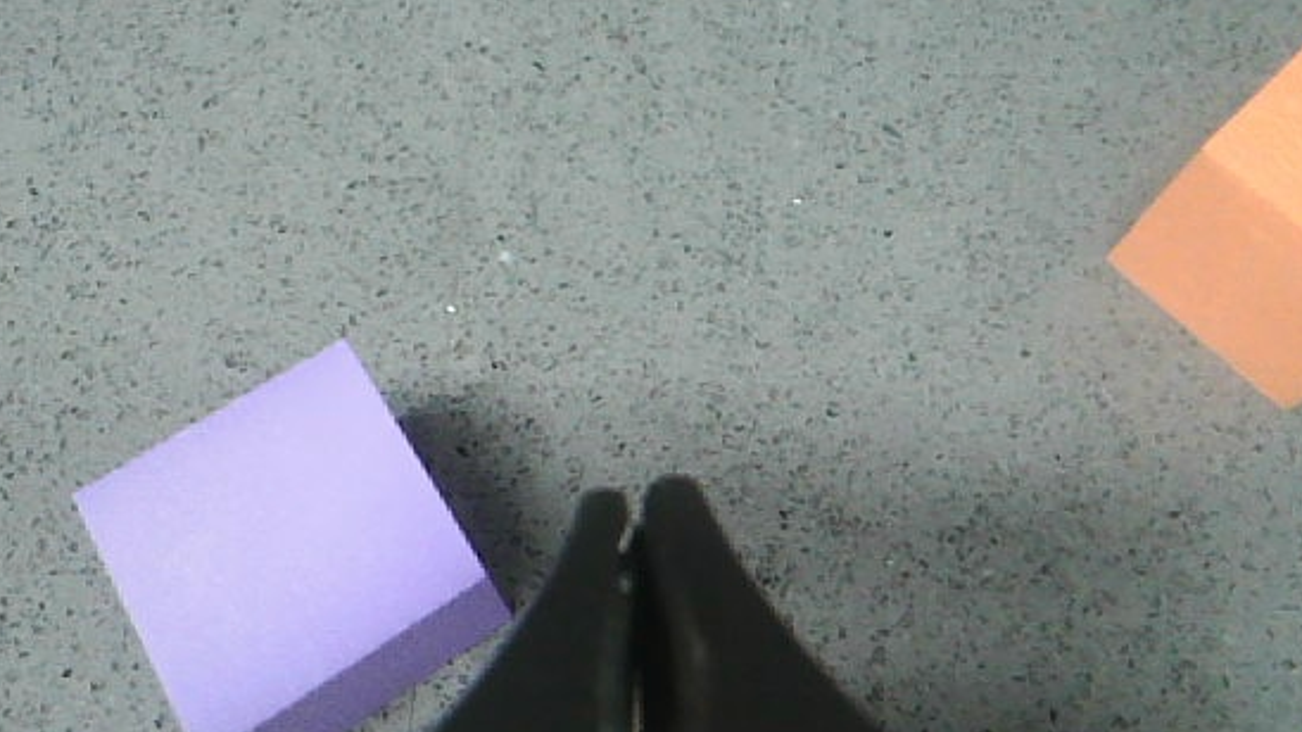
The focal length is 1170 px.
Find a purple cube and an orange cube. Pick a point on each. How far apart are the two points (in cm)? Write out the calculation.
Purple cube: pixel (286, 550), depth ≈ 23.1 cm
Orange cube: pixel (1281, 250), depth ≈ 27.2 cm
Gap across the image ≈ 22.6 cm
Depth gap = 27.2 - 23.1 = 4.1 cm
Straight-line distance = √(gap across the image² + depth gap²) = √(22.6² + 4.1²) = 23.0 cm
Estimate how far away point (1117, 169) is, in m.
0.34
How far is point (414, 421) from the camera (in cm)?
30.3
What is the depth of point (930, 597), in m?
0.29
